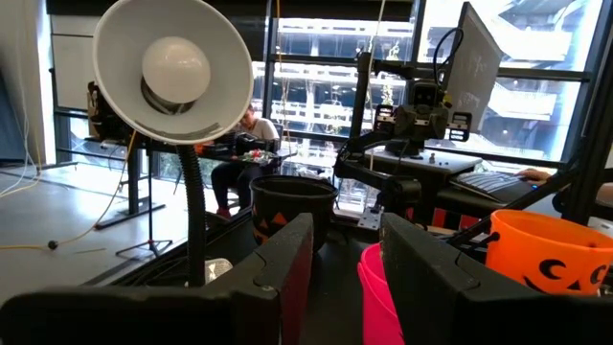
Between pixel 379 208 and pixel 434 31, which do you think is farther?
pixel 434 31

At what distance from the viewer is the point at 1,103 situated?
12.615 ft

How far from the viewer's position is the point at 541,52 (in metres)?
3.014

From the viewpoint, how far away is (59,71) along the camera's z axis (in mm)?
4028

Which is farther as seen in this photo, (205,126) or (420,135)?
(420,135)

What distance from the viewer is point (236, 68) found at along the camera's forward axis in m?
0.303

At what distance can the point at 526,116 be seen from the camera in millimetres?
3152

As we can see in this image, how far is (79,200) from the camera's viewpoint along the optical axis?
10.513ft

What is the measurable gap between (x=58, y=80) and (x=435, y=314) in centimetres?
536.5

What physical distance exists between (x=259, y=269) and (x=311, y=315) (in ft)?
1.385

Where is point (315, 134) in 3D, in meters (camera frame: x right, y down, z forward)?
(0.074, -0.479, 3.642)

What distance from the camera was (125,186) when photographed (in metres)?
3.362

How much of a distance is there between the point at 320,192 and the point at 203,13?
0.462 meters

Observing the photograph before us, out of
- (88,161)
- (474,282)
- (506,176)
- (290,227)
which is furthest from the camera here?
(88,161)

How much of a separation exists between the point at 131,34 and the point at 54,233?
2.964 m

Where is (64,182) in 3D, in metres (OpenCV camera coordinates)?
(-2.943, 0.084, 3.691)

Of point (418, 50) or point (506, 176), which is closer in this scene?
point (506, 176)

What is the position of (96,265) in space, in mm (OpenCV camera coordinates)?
(-1448, 614, 2086)

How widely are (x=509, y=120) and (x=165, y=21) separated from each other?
12.096ft

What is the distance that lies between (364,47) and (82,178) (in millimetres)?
3757

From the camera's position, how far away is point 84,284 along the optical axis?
6.131 ft

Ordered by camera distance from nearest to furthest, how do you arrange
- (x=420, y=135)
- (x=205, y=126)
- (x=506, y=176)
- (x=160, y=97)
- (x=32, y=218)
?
(x=160, y=97), (x=205, y=126), (x=420, y=135), (x=506, y=176), (x=32, y=218)

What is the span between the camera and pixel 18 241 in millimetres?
2274
